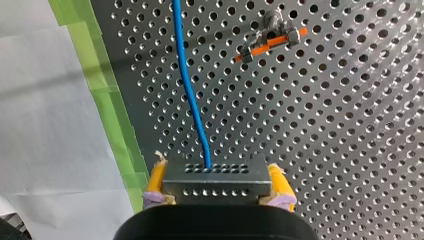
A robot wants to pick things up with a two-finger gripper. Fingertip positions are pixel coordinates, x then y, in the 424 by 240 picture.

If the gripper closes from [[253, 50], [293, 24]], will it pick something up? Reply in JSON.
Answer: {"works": false, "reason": "finger_hits_object"}

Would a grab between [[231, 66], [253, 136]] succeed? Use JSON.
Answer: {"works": false, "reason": "finger_hits_object"}

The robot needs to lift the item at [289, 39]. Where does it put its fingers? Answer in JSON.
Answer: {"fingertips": [[258, 15], [273, 63]]}

